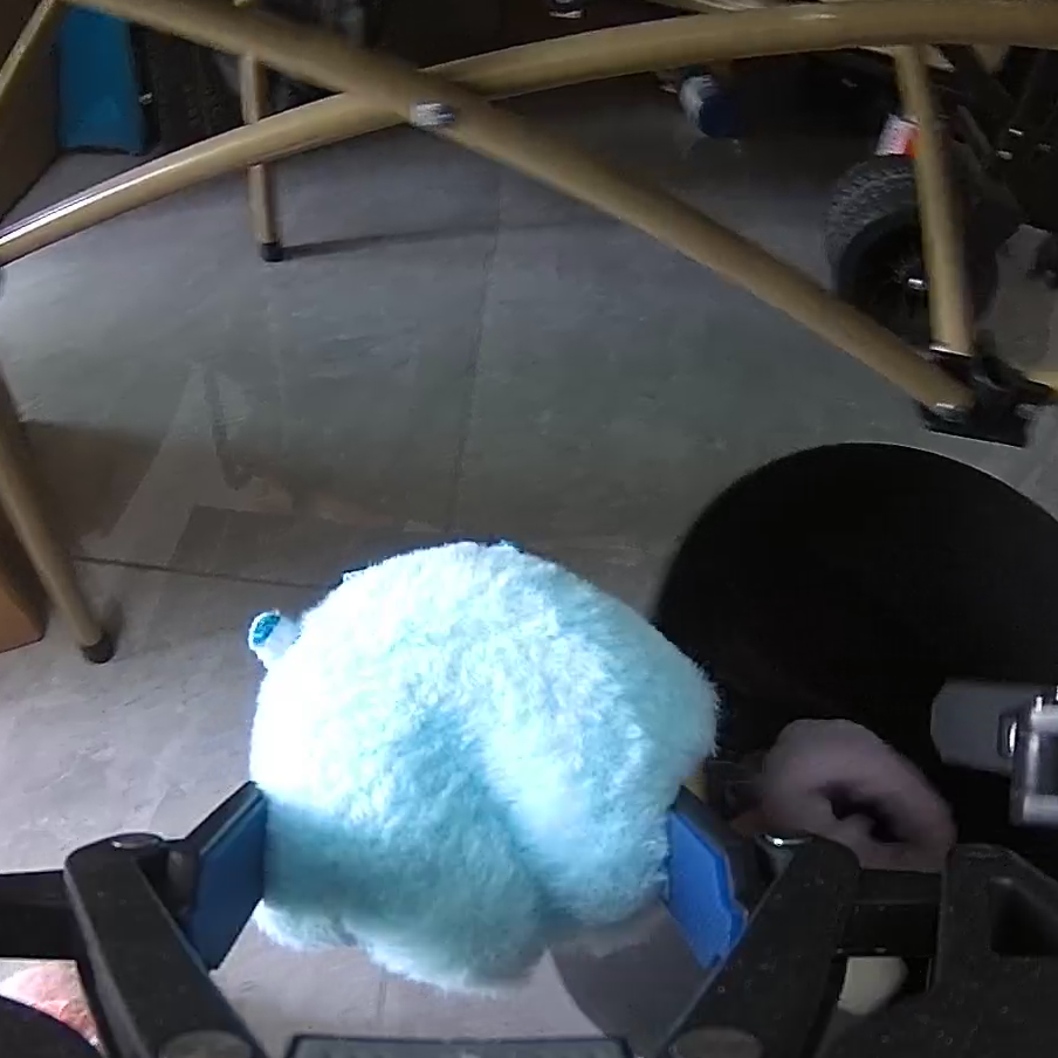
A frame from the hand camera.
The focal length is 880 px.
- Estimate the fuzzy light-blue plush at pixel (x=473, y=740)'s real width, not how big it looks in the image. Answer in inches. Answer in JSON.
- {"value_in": 2.8}
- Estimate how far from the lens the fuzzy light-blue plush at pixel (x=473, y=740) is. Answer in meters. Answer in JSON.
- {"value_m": 0.131}
